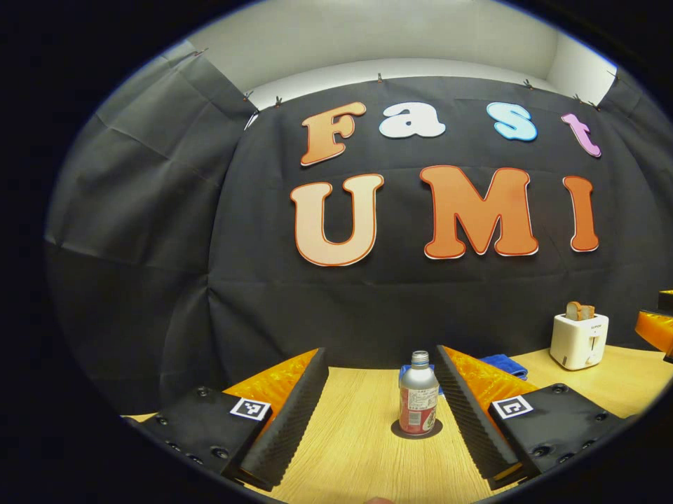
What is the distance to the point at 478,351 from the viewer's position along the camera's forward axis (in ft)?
1.800

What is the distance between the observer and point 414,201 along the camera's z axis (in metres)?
0.657

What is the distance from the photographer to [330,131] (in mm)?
849

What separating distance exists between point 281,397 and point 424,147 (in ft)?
2.812

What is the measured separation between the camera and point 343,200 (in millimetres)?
749

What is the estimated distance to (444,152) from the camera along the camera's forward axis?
0.656 m

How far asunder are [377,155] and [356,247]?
1.295 ft

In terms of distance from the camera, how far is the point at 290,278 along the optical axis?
747 millimetres

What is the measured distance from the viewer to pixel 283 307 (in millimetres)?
740

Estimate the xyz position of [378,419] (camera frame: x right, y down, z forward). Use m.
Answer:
(0.067, 0.403, 0.342)

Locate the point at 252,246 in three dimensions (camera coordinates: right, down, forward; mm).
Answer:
(-319, -26, 801)

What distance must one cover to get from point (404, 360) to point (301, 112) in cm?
130.5

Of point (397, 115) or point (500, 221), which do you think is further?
point (397, 115)

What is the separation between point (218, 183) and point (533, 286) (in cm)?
128.4

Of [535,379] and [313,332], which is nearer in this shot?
[535,379]

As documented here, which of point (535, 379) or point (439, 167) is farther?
point (439, 167)

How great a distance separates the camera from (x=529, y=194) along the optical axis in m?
0.526

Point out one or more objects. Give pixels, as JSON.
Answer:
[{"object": "silver water bottle", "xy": [418, 395]}, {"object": "dark round coaster", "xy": [434, 430]}, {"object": "white toaster", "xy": [580, 339]}]
